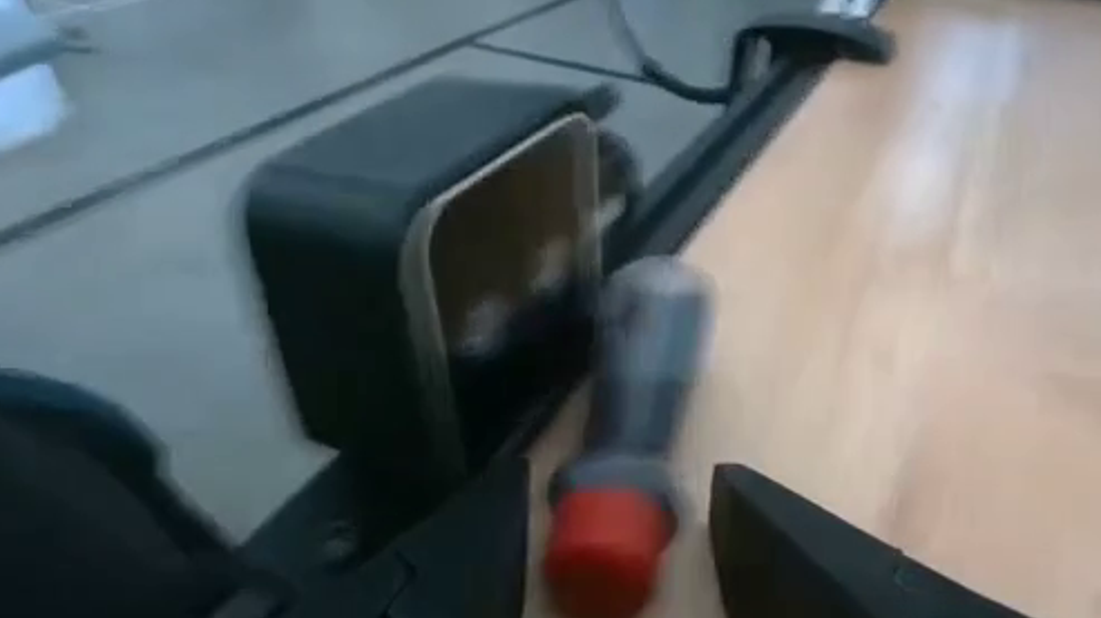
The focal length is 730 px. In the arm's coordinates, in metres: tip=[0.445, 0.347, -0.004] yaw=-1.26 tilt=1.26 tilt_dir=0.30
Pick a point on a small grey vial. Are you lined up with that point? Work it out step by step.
Small grey vial: pixel (626, 404)
Where the gripper would land if lowered straight down: (636, 486)
Offset right in the picture ~ -0.002 m
Offset up in the picture ~ 0.008 m
Picture right, in the arm's axes = (cos(yaw), sin(yaw)) = (cos(-1.26), sin(-1.26)) = (0.306, -0.952)
Picture up, in the arm's axes = (-sin(yaw), cos(yaw)) = (0.952, 0.306)
Move = offset right * picture right + offset up * picture up = -0.002 * (0.306, -0.952) + 0.008 * (0.952, 0.306) = (0.007, 0.004) m
Target = tip + move = (0.445, 0.347) + (0.007, 0.004) = (0.452, 0.351) m
Distance to move = sqrt(0.007**2 + 0.004**2) = 0.008 m
Lined up (within 0.02 m)? 0.008 < 0.02, so yes
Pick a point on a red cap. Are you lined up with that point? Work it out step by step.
Red cap: pixel (601, 549)
Where the gripper would land if lowered straight down: (636, 486)
Offset right in the picture ~ -0.006 m
Offset up in the picture ~ -0.018 m
Picture right, in the arm's axes = (cos(yaw), sin(yaw)) = (cos(-1.26), sin(-1.26)) = (0.306, -0.952)
Picture up, in the arm's axes = (-sin(yaw), cos(yaw)) = (0.952, 0.306)
Move = offset right * picture right + offset up * picture up = -0.006 * (0.306, -0.952) + (-0.018) * (0.952, 0.306) = (-0.019, 0.000) m
Target = tip + move = (0.445, 0.347) + (-0.019, 0.000) = (0.426, 0.347) m
Distance to move = sqrt((-0.019)**2 + 0.000**2) = 0.019 m
Lined up (within 0.02 m)? 0.019 < 0.02, so yes
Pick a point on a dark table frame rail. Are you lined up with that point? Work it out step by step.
Dark table frame rail: pixel (753, 92)
Where the gripper would land if lowered straight down: (636, 486)
Offset right in the picture ~ 0.057 m
Offset up in the picture ~ 0.191 m
Picture right, in the arm's axes = (cos(yaw), sin(yaw)) = (cos(-1.26), sin(-1.26)) = (0.306, -0.952)
Picture up, in the arm's axes = (-sin(yaw), cos(yaw)) = (0.952, 0.306)
Move = offset right * picture right + offset up * picture up = 0.057 * (0.306, -0.952) + 0.191 * (0.952, 0.306) = (0.199, 0.004) m
Target = tip + move = (0.445, 0.347) + (0.199, 0.004) = (0.644, 0.351) m
Distance to move = sqrt(0.199**2 + 0.004**2) = 0.199 m
Lined up (within 0.02 m)? 0.199 >= 0.02, so no
